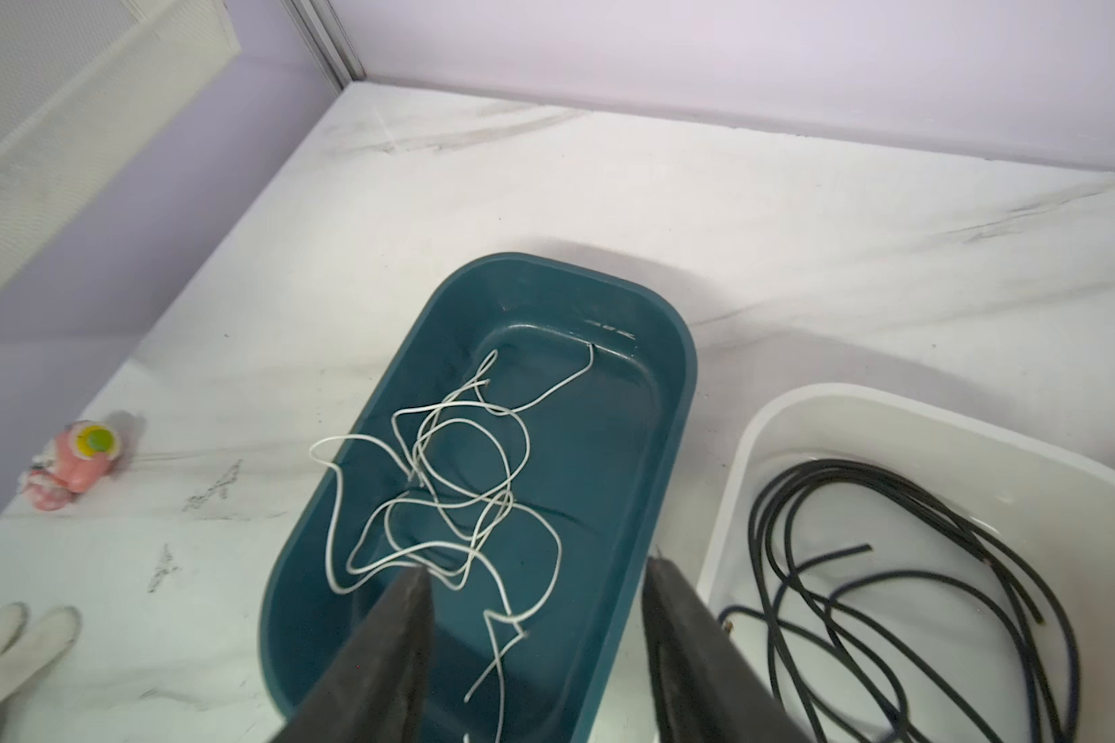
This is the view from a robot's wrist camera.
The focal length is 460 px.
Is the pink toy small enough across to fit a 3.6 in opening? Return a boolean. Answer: True
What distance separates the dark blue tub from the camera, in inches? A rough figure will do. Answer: About 12 in
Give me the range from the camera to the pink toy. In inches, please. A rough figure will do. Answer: About 13 in
